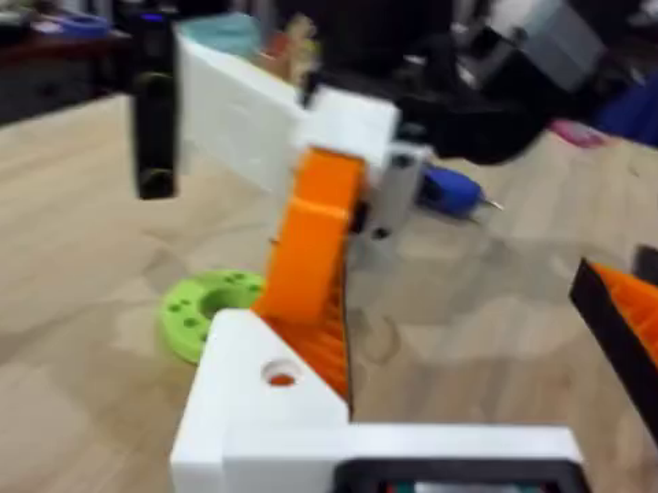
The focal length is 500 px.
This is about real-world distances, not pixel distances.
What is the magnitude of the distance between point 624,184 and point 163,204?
0.615 meters

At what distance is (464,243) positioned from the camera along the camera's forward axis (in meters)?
0.514

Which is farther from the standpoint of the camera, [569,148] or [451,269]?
[569,148]

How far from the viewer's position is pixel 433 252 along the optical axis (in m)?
0.492

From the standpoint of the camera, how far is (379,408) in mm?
334

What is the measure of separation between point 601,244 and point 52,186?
1.902 ft

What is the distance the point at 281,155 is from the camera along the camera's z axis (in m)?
0.229

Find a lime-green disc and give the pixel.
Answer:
(213, 304)

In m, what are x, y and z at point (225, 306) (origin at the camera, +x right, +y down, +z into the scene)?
(-0.079, 0.045, 0.382)

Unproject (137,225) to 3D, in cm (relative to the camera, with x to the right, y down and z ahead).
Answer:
(-17.6, -1.9, 46.5)

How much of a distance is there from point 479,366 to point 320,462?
0.332 m

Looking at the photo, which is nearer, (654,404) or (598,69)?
(654,404)

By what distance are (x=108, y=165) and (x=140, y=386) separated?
0.312 metres

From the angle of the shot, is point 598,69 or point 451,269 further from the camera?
point 451,269

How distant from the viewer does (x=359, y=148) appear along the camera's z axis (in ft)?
0.569

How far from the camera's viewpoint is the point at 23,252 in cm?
41.6

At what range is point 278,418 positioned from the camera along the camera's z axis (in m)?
0.081

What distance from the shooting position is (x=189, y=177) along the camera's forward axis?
0.550 m
